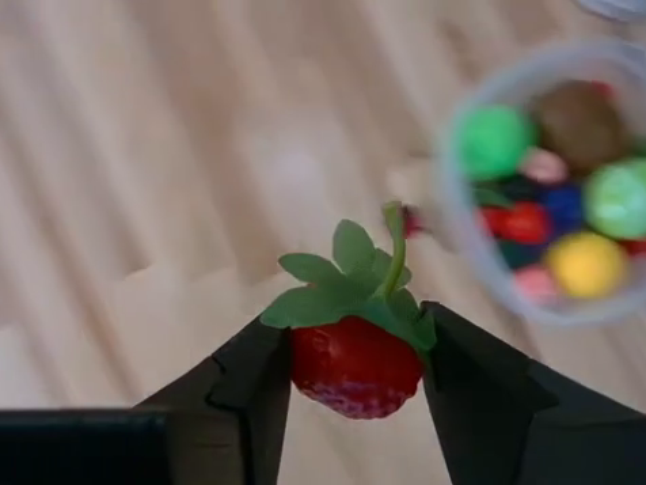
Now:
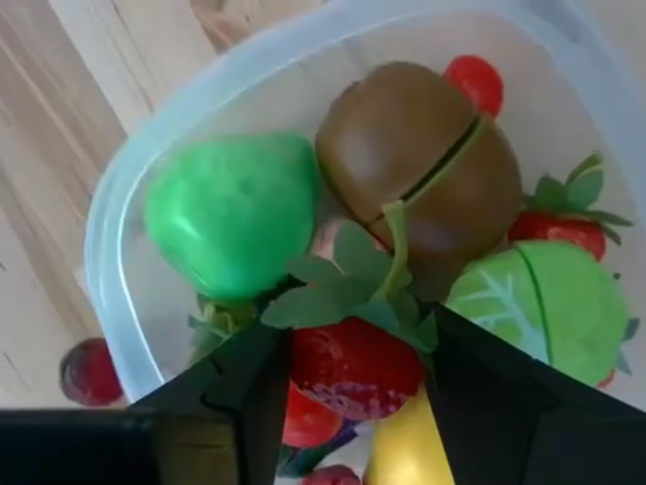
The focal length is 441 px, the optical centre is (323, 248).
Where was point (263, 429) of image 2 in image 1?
on the gripper
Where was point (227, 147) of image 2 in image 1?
[506, 112]
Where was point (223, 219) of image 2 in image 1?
[506, 140]
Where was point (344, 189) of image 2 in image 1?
[549, 137]
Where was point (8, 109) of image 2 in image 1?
[369, 97]
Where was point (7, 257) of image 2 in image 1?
[362, 167]
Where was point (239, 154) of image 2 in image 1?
[511, 115]
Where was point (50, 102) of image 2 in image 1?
[388, 95]
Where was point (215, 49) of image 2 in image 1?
[467, 77]
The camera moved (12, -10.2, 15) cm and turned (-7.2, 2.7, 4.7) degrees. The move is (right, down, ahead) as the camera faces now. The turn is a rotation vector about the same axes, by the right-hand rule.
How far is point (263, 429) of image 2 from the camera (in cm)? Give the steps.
Same point in image 1: it moves with the camera, so can't triangulate
Depth ~ 7.3 cm
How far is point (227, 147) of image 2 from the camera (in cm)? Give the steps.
Same point in image 1: (506, 112)
Lens distortion: small
With the camera's turn undone = (506, 112) rotated by (7.2, -2.7, -4.7) degrees = (476, 37)
Parallax in x = 476 - 227 = 249 px
Pixels from centre = 476 - 323 = 153 px
Depth = (focal length * move right - pixels from centre * move ahead) / parallax = (441 * 12 - 153 * 15) / 249 = (5292 - 2295) / 249 = 2997 / 249 = 12.0 cm
